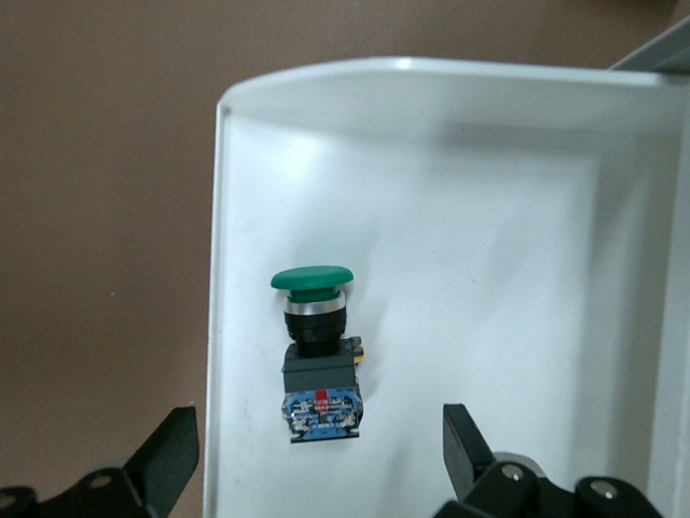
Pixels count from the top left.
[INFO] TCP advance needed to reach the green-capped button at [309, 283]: 1.0 in
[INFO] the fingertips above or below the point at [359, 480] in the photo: above
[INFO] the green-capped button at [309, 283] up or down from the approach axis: up
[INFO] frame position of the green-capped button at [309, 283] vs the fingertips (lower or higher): higher
